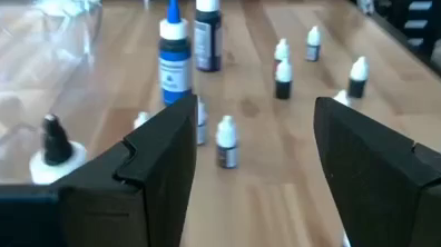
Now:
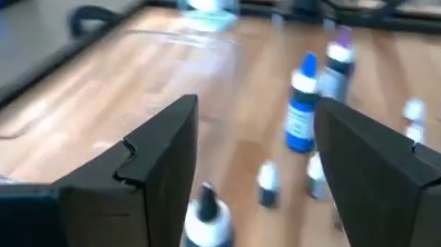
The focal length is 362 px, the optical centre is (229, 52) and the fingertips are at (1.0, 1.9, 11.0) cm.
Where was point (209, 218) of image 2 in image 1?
[61, 161]
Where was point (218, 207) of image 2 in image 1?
[74, 150]
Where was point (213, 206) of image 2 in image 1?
[65, 147]
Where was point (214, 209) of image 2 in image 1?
[67, 152]
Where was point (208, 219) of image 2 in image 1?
[62, 160]
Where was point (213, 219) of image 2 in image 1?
[65, 162]
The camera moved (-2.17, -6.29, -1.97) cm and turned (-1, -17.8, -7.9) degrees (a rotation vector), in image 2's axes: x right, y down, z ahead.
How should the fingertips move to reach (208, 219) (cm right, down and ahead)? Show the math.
Same point in image 1: (62, 160)
Lens distortion: small
Without the rotation = (62, 160) rotated by (1, 17.8, 7.9) degrees = (174, 129)
Disparity in y = 129 − 219 = -90 px
Pixels from centre = 129 − 52 = 77 px
Depth = (focal length × move down − pixels from centre × move ahead) / disparity = (362 × (-6.29) − 77 × (-1.97)) / (-90) = (-2276.98 − (-151.69)) / (-90) = -2125.29 / (-90) = 23.6 cm
Right of the camera = (x − centre x) × depth / focal length = (208 − 229) × 23.6 / 362 = -1.4 cm
Down from the camera = (y − centre y) × depth / focal length = (219 − 52) × 23.6 / 362 = 10.9 cm
From the fingertips = (right, down, depth) − fingertips = (-1.4, 10.9, 23.6) − (1.0, 1.9, 11.0) = (-2.4, 9.0, 12.6) cm
Is that point where the fingertips would close? no
